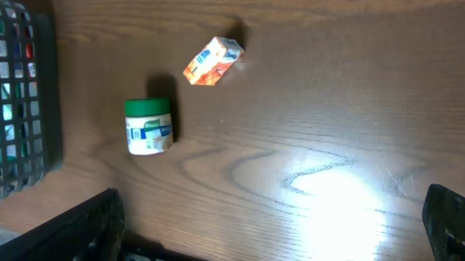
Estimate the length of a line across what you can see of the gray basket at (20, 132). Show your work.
Physical size ≈ 34.8 cm
Edges: (20, 4), (20, 190)
Size in pixels = 190 − 4 = 186 px
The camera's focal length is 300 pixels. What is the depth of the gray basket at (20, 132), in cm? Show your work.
Distance = focal length × physical size / size in pixels = 300 × 34.8 / 186 = 56.1 cm
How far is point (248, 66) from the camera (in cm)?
42.8
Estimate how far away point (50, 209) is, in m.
0.656
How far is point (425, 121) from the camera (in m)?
0.347
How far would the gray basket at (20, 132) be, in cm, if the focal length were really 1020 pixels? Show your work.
Distance = focal length × physical size / size in pixels = 1020 × 34.8 / 186 = 190.8 cm
